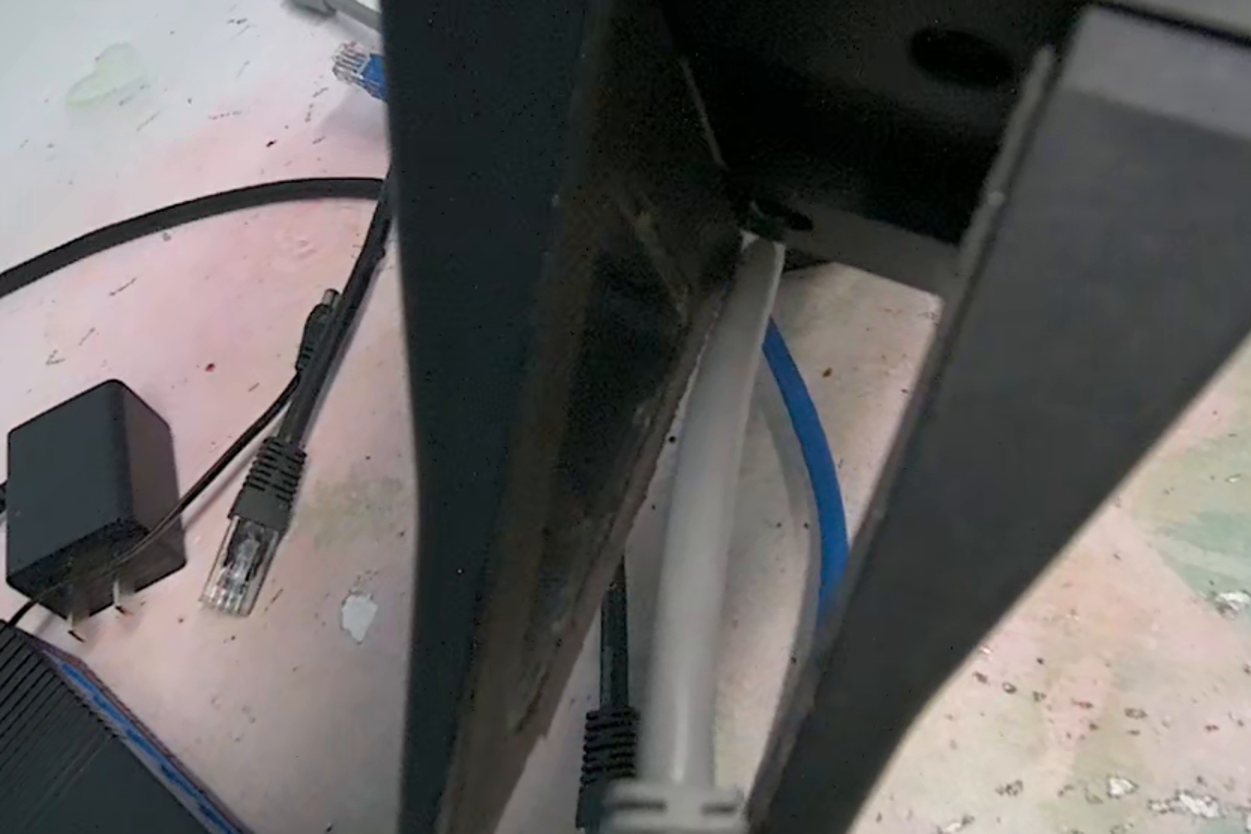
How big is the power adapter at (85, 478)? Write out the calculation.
Physical size ≈ 5.5 cm
Endpoints: (76, 396), (101, 607)
Apparent size = sqrt((101 - 76)^2 + (607 - 396)^2) = 212 px
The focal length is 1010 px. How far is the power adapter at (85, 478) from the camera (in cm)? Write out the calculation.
Distance from the camera = focal length * physical size / apparent size = 1010 * 5.5 / 212 = 26.2 cm
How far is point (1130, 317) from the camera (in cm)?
6.2
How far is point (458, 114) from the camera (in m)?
0.076
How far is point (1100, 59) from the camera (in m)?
0.061
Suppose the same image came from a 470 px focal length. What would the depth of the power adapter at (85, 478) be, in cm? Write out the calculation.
Distance from the camera = focal length * physical size / apparent size = 470 * 5.5 / 212 = 12.2 cm
